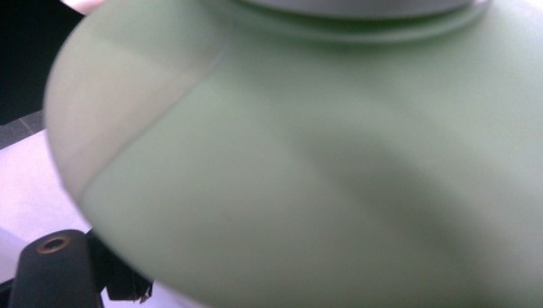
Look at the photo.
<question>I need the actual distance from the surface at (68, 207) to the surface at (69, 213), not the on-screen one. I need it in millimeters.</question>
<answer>That's roughly 10 millimeters.</answer>
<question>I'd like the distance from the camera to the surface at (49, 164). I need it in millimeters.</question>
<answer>That's 345 millimeters.</answer>
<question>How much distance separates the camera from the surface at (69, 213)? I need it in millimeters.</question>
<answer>Approximately 306 millimeters.</answer>
